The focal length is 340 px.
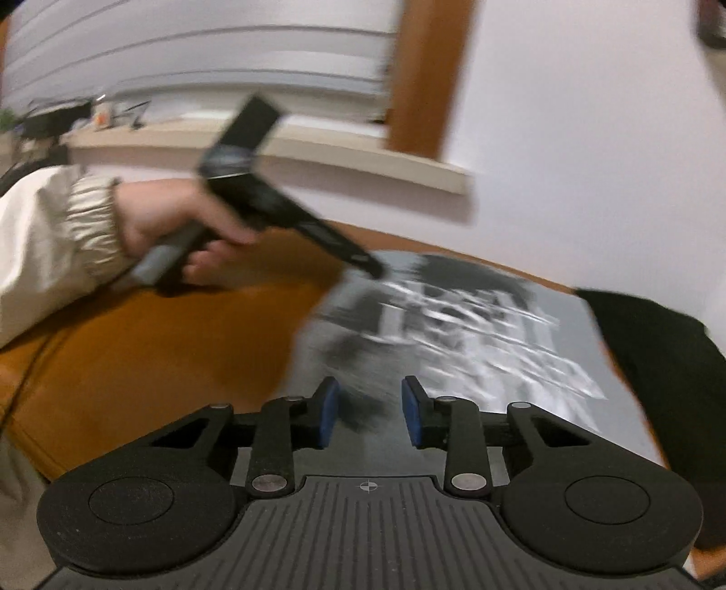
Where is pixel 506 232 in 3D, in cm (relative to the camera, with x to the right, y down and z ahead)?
(18.4, -10.3, 43.5)

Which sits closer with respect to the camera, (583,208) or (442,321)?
(442,321)

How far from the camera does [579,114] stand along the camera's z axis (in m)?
0.339

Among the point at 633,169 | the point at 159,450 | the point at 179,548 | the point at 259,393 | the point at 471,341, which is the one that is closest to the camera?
the point at 179,548

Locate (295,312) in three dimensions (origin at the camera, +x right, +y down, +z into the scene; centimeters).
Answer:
(-6.2, 0.4, 27.1)

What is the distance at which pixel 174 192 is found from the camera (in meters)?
0.215

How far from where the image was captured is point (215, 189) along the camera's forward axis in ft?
0.701

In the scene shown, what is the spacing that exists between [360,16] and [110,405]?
1.697 feet

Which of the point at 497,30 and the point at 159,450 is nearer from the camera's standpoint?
the point at 159,450

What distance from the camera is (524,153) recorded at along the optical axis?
37.6 cm

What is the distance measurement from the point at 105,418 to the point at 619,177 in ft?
2.083

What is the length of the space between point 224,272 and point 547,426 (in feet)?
0.974

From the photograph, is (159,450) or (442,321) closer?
(159,450)

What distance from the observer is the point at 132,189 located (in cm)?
21.0

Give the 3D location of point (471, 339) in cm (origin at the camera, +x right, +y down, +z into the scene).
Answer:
(8.3, 2.7, 27.4)

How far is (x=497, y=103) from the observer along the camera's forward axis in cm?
34.3

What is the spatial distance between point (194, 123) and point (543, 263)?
573 millimetres

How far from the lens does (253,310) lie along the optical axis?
26.3 centimetres

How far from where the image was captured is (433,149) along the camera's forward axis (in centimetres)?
38.0

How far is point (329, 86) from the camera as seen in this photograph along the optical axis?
0.407 m

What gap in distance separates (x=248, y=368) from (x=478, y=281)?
24.8 cm

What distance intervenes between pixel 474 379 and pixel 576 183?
0.348m

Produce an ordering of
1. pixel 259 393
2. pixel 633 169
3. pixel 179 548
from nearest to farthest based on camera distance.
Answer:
pixel 179 548 < pixel 259 393 < pixel 633 169
